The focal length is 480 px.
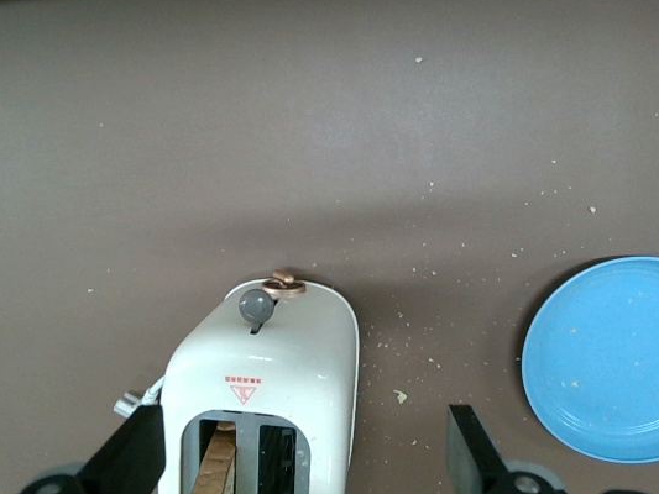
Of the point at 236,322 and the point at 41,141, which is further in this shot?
the point at 41,141

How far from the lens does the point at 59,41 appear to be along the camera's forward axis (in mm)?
449

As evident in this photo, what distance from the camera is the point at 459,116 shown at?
429mm

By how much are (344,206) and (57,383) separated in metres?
0.359

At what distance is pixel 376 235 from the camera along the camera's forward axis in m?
0.455

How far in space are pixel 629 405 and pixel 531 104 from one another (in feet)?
0.991

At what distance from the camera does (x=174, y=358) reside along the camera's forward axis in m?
0.329

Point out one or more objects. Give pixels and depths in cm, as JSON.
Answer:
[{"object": "slice", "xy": [216, 481], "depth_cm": 30.3}, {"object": "toaster", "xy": [289, 357], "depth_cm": 31.6}]

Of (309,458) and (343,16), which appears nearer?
(309,458)

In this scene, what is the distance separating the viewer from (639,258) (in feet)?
1.335

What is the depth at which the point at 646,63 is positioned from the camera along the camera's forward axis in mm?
406

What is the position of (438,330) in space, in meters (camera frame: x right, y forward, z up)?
(0.106, 0.466, -0.081)

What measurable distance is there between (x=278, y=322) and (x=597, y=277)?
0.976 ft

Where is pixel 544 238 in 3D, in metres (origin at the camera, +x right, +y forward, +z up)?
(0.200, 0.441, 0.008)

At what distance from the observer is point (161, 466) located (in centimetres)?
15.0

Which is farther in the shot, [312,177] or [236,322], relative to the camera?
[312,177]

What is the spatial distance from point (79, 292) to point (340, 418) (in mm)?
318

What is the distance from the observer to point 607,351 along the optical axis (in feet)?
1.470
